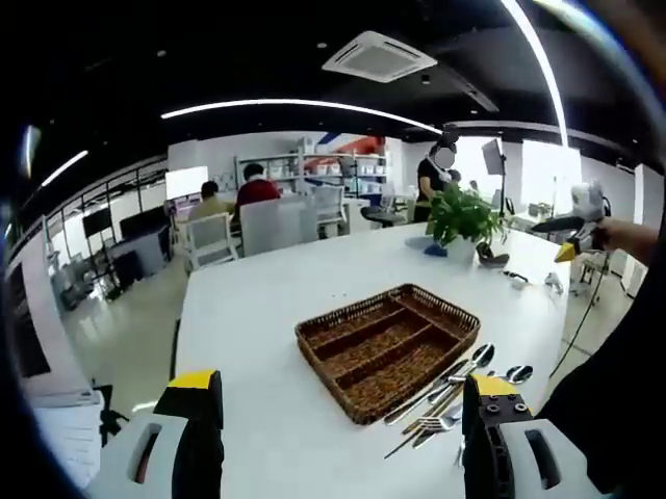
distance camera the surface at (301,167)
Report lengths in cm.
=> 501.4 centimetres
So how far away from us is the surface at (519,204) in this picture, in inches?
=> 142.9 inches
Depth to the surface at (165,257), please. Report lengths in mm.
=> 3352 millimetres
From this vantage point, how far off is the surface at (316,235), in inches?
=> 53.0 inches
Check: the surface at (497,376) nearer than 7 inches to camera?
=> no
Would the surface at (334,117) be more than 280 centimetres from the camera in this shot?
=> yes
